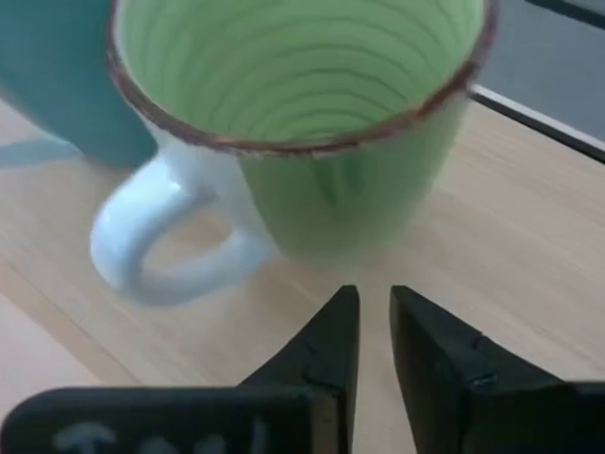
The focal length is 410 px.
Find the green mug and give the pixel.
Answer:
(309,115)

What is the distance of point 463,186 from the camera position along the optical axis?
17.9cm

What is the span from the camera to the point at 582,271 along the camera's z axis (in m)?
0.156

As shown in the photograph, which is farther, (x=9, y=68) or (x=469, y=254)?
(x=469, y=254)

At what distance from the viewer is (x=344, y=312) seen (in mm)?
86

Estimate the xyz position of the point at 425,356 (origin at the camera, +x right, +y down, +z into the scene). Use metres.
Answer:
(0.023, 0.024, 0.076)

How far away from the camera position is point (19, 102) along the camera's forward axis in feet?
0.516

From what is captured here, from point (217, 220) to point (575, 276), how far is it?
151 millimetres

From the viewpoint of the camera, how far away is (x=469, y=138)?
18.9 centimetres

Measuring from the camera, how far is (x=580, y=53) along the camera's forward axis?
1.249 m

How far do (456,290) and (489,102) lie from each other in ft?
0.379

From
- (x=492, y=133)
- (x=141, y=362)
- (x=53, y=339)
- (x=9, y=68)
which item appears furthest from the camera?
(x=53, y=339)

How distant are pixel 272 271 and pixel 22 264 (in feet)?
0.367

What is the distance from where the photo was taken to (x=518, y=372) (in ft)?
0.196

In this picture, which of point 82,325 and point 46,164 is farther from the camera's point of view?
point 46,164

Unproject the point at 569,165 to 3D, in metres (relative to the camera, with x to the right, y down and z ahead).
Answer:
(0.121, -0.028, 0.176)

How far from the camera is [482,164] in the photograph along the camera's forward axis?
0.182 m

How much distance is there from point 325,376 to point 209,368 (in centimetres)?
10.8
